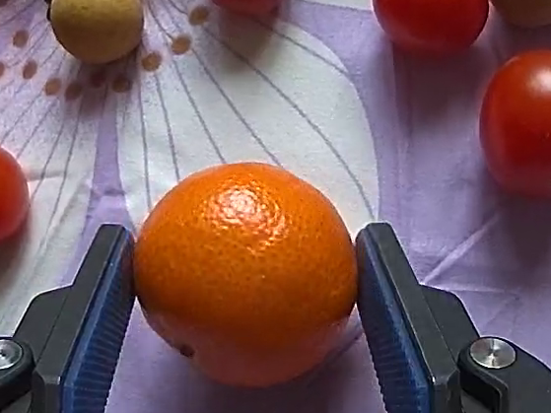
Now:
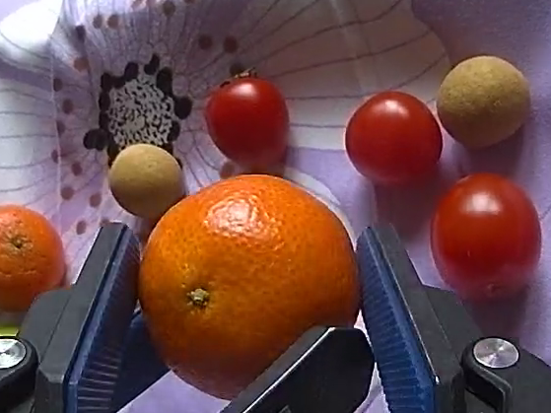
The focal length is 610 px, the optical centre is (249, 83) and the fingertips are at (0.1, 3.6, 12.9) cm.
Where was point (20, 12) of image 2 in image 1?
out of view
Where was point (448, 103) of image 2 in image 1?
out of view
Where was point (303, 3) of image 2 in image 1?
out of view
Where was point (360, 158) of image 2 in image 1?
[389, 11]
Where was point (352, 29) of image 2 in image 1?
out of view
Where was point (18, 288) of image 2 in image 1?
out of view
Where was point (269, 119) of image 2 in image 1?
out of view
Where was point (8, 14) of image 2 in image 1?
out of view
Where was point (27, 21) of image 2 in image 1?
out of view
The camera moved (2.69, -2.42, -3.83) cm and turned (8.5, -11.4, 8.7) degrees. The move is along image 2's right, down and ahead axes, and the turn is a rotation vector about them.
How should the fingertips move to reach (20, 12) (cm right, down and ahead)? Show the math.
Same point in image 1: out of view, so can't triangulate
Depth ≈ 29.4 cm
Right of the camera ≈ -11.7 cm
Down from the camera ≈ -3.7 cm
From the fingertips = (right, down, depth) − fingertips = (-11.7, -3.7, 29.4) − (0.1, 3.6, 12.9) = (-11.8, -7.3, 16.5) cm
Between the fingers? no
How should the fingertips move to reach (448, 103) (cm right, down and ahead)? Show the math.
Same point in image 1: out of view, so can't triangulate
Depth ≈ 15.6 cm
Right of the camera ≈ 5.3 cm
Down from the camera ≈ 0.5 cm
From the fingertips = (right, down, depth) − fingertips = (5.3, 0.5, 15.6) − (0.1, 3.6, 12.9) = (5.2, -3.1, 2.7) cm
Between the fingers? no
